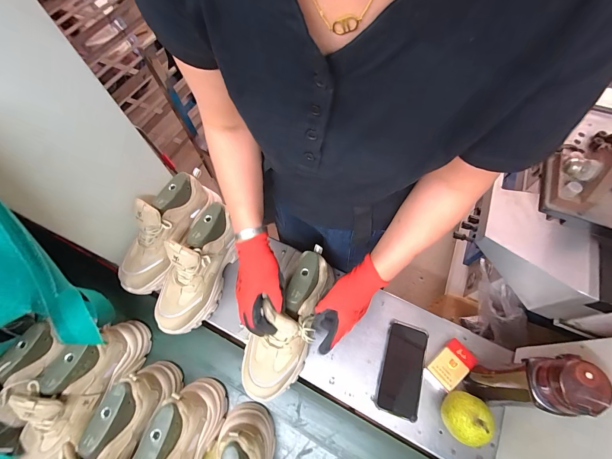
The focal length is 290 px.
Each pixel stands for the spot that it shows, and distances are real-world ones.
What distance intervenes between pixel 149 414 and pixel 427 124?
2.148 ft

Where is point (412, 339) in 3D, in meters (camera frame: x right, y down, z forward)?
(0.220, 0.229, 0.591)

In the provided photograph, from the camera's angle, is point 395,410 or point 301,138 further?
point 395,410

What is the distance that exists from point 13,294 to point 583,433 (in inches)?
33.31

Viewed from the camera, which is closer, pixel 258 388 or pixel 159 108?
pixel 258 388

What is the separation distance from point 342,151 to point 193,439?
21.76 inches

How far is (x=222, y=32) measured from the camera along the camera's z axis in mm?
235

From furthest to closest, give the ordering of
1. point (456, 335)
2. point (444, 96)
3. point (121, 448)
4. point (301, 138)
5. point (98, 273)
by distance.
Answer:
point (98, 273) > point (456, 335) > point (121, 448) > point (301, 138) > point (444, 96)

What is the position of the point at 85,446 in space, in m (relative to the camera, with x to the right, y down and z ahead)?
(-0.352, 0.346, 0.456)

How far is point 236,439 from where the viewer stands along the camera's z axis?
1.504 feet

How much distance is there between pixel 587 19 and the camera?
0.160 metres

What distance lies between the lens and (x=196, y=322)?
0.605 m

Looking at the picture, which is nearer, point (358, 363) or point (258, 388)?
point (258, 388)

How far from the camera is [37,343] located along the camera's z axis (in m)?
0.541

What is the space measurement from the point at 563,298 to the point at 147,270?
0.769m

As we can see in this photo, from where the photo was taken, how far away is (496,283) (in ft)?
2.790

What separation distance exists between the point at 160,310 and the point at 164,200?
9.12 inches

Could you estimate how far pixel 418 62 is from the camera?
0.203 meters

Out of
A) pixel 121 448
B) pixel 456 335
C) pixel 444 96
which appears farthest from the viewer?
pixel 456 335

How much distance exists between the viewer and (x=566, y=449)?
409 millimetres

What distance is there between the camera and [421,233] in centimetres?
39.5

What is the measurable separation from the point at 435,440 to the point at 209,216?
60.2cm

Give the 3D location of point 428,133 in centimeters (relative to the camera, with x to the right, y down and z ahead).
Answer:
(10.9, -8.5, 25.2)
